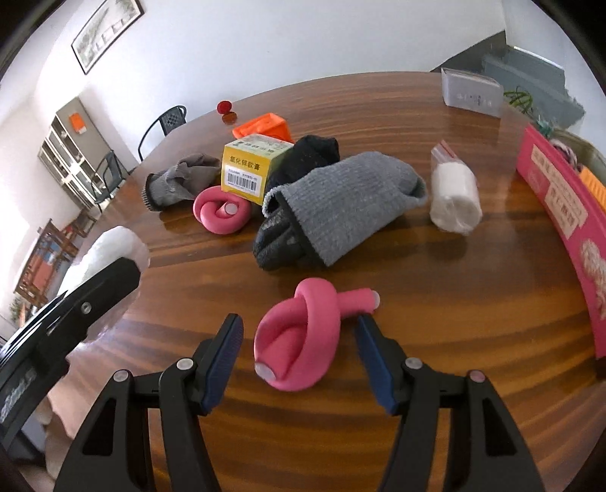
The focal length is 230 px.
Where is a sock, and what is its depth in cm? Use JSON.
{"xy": [335, 207], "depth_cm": 12.7}
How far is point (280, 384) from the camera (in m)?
0.100
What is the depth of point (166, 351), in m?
0.149
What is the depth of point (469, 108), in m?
0.242
